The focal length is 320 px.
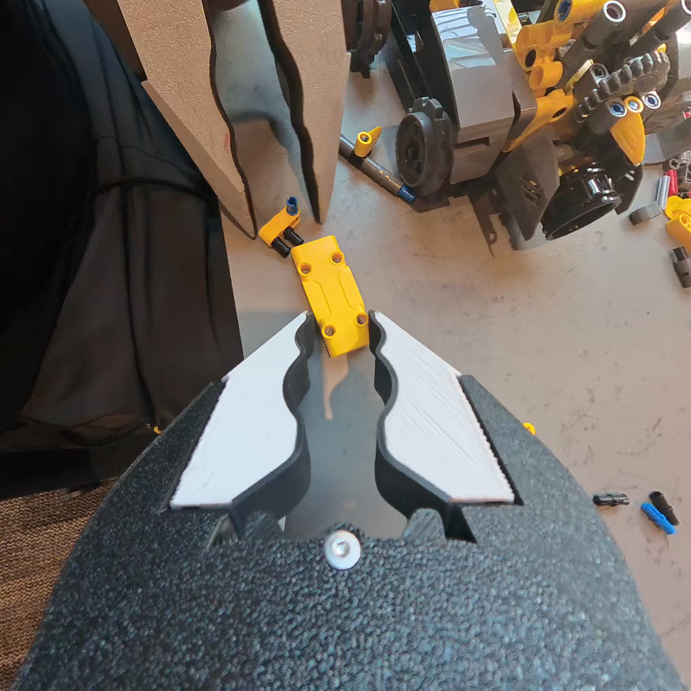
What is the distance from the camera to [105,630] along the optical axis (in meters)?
0.04

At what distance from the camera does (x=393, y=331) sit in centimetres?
11.9

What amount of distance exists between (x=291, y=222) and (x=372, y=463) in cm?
12.2

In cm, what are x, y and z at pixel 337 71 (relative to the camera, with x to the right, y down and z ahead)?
(-0.3, -10.5, 12.2)

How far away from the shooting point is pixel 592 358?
0.565ft

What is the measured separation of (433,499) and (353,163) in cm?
16.7

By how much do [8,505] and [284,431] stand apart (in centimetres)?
102.9

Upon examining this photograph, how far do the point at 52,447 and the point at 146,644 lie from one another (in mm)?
350

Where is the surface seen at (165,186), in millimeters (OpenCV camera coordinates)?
(-149, -131, 262)

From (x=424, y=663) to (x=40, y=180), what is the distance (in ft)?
0.99

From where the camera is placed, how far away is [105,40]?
0.26 m

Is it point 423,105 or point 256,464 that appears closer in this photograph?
point 256,464

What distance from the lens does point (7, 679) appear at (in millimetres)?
649

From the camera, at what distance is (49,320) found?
222 millimetres

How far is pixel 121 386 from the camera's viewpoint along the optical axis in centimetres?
24.4

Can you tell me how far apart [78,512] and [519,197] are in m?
1.00

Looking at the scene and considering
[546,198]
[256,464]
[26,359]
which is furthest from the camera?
[26,359]

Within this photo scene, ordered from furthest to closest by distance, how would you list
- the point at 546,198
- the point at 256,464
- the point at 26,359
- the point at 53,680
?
the point at 26,359 → the point at 546,198 → the point at 256,464 → the point at 53,680

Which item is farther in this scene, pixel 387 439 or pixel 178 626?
pixel 387 439

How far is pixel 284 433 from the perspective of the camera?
0.08m

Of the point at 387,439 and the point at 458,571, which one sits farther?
the point at 387,439

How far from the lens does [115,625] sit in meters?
0.04

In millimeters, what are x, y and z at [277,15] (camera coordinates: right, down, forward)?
(-23, -112, 108)
